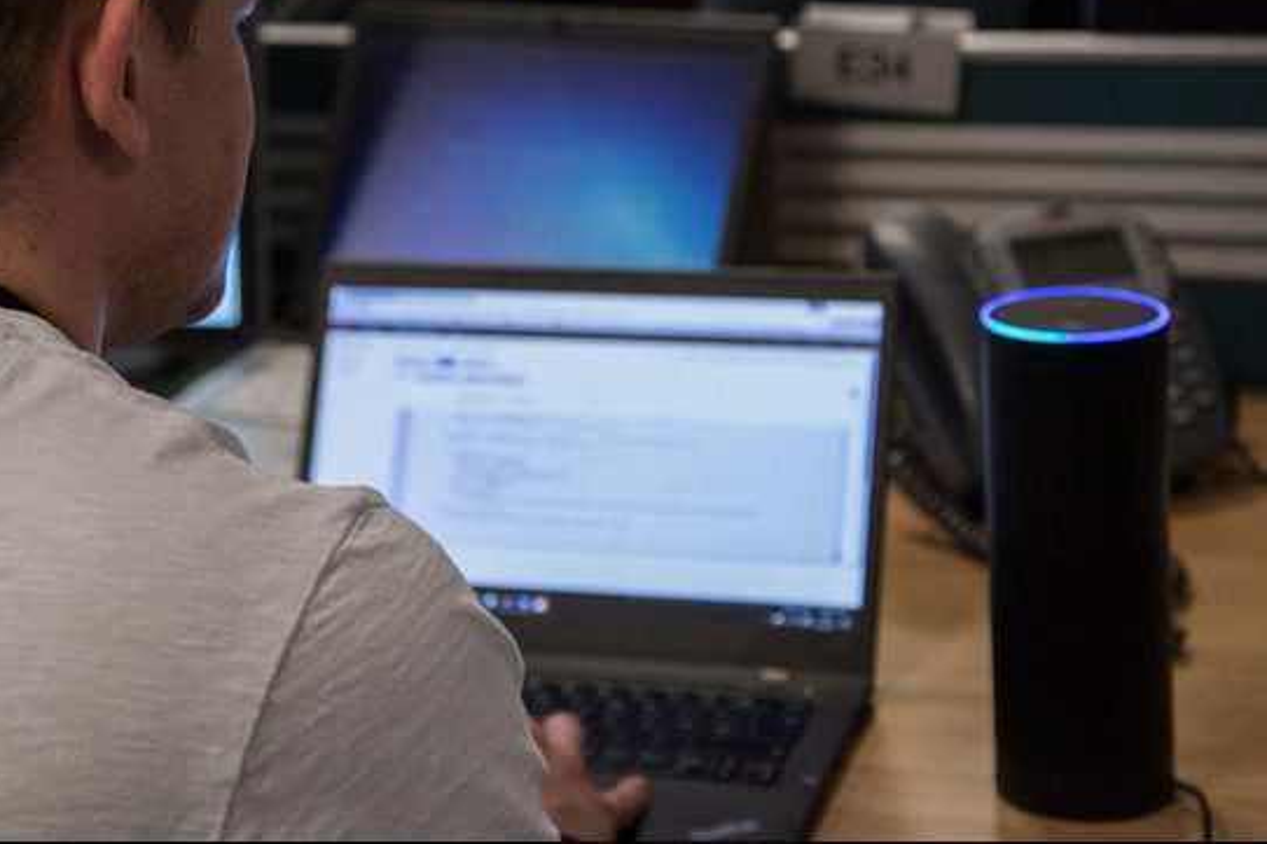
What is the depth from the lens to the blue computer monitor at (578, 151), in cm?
218.9
